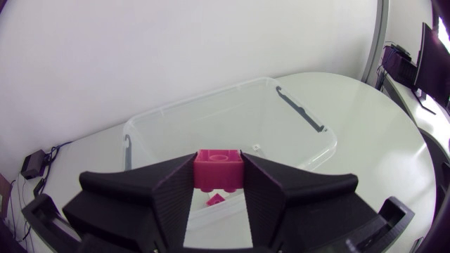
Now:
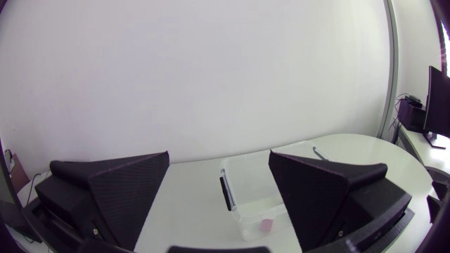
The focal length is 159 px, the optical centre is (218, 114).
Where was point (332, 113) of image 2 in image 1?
[304, 47]
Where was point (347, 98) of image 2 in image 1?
[322, 31]
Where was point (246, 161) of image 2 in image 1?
[162, 116]
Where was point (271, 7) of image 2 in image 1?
out of view
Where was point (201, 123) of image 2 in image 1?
[127, 71]
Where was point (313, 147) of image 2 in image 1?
[277, 87]
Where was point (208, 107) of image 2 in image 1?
[131, 49]
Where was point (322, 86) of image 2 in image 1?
[288, 12]
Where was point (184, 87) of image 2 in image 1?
[99, 32]
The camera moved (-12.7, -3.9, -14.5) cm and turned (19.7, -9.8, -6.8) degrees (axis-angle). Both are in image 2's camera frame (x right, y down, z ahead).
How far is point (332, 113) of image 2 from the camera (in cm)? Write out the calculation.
In image 1: (304, 47)
Lens distortion: too large to triangulate
Estimated depth ≈ 73.1 cm
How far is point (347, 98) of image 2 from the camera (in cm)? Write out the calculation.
In image 1: (322, 31)
Lens distortion: too large to triangulate
Estimated depth ≈ 71.5 cm
